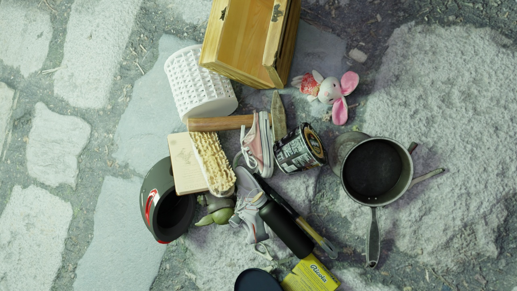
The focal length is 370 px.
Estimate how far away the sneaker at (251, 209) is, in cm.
107.7
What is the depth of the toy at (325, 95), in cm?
107.0
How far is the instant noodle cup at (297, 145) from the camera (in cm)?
105.3
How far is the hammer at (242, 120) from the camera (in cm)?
112.1
